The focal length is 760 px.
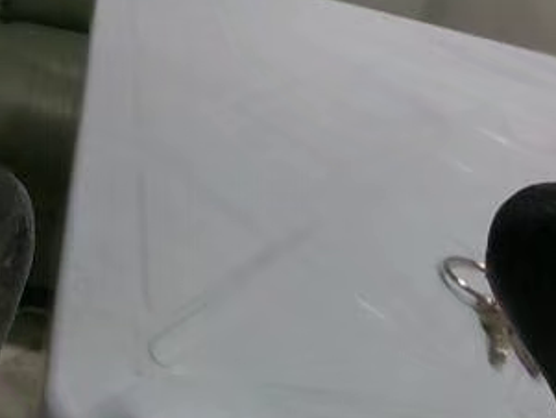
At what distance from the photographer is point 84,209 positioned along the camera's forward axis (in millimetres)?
321

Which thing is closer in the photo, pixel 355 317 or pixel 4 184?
pixel 4 184

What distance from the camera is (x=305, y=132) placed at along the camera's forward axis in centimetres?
49.9

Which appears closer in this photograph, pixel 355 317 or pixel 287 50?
pixel 355 317

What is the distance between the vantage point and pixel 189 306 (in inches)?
11.28

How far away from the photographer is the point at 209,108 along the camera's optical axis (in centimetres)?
48.3

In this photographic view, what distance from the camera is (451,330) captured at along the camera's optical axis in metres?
0.333

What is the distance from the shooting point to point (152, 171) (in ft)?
1.233

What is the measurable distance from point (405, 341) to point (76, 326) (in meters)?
0.133

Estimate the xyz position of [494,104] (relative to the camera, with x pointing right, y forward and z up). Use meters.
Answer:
(0.202, 0.720, 0.099)

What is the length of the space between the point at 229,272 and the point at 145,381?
0.272ft

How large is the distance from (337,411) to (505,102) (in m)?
0.544

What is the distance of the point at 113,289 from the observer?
0.280 meters

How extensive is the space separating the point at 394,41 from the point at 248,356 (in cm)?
61.2

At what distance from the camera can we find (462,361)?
12.36 inches

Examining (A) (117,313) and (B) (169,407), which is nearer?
(B) (169,407)

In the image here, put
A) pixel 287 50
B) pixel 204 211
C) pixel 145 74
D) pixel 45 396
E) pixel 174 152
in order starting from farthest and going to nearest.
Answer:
1. pixel 287 50
2. pixel 145 74
3. pixel 174 152
4. pixel 204 211
5. pixel 45 396

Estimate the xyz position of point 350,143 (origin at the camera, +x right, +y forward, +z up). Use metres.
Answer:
(0.048, 0.507, 0.044)

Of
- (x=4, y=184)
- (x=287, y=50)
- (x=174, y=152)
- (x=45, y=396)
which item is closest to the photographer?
(x=4, y=184)

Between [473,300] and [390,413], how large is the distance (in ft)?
0.357

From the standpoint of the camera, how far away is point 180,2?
710 millimetres

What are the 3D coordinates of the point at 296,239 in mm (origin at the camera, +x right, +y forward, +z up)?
(8, 361, -14)

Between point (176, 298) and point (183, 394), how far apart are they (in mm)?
51
